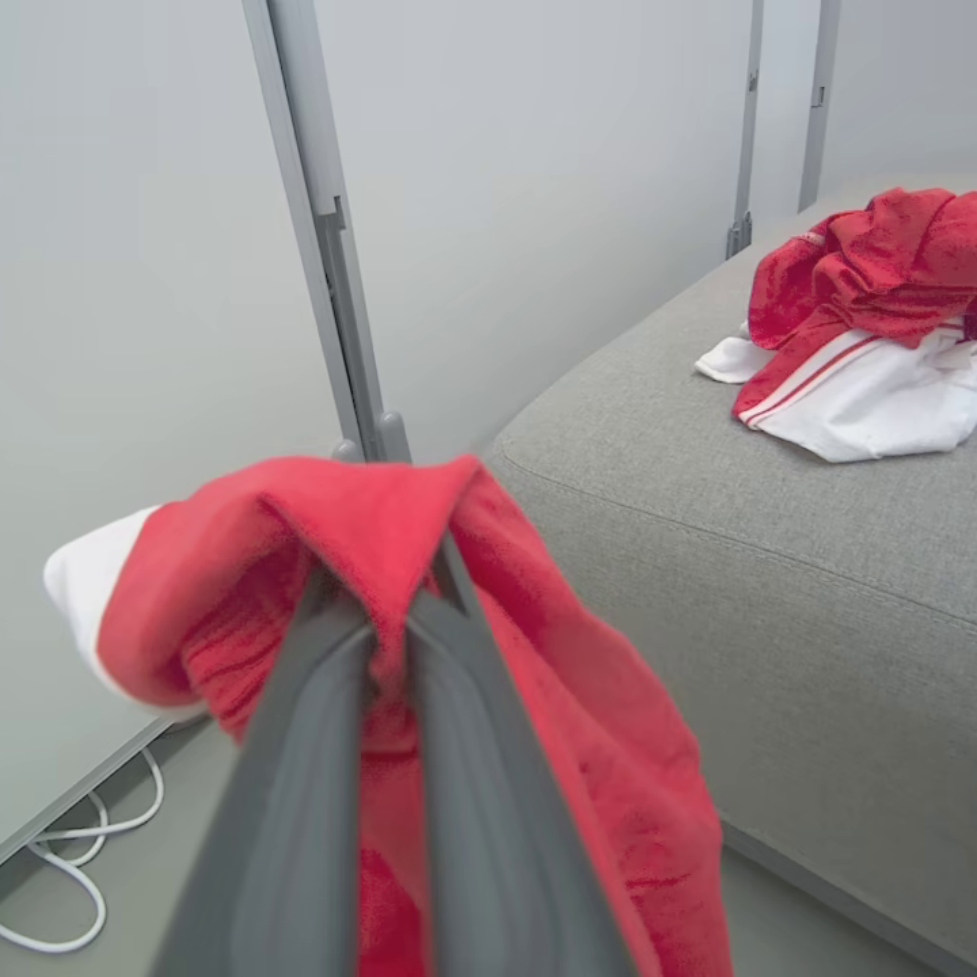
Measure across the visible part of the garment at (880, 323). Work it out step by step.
Physical span: about 16.7 cm
Edges: (803, 445), (962, 194)
Apparent span = sqrt((962 - 803)^2 + (445 - 194)^2) = 297 px
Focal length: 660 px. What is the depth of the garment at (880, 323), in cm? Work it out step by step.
Distance = focal length * physical span / apparent span = 660 * 16.7 / 297 = 37.1 cm
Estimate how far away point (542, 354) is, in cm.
104.6
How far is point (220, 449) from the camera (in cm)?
66.3
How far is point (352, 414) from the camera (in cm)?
78.6
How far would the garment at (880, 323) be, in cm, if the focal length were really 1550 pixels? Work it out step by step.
Distance = focal length * physical span / apparent span = 1550 * 16.7 / 297 = 87.2 cm
